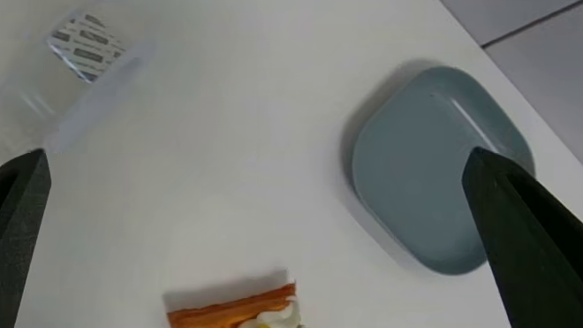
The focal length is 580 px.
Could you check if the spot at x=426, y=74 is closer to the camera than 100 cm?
Yep

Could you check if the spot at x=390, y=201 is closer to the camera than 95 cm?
Yep

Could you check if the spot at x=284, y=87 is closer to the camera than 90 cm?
Yep

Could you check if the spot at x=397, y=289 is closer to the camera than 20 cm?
Nope

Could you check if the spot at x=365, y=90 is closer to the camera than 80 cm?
Yep

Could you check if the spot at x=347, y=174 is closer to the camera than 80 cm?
Yep

